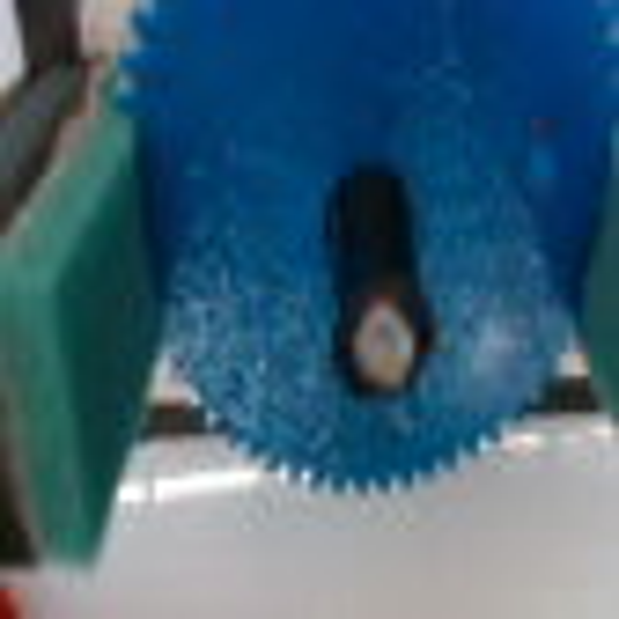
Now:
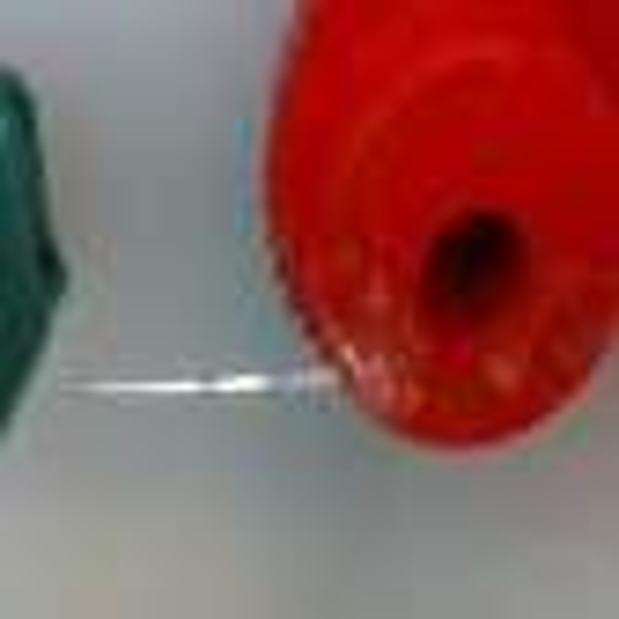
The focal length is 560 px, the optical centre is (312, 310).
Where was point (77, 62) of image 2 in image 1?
out of view
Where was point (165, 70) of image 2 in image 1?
out of view
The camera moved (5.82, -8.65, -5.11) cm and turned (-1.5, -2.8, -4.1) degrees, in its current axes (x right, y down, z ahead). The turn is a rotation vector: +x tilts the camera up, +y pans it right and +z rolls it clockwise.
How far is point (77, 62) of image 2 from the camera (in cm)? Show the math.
Match in image 1: out of view, so can't triangulate
Depth by eye ≈ 28.1 cm
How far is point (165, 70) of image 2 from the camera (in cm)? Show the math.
Match in image 1: out of view, so can't triangulate
Depth by eye ≈ 28.1 cm
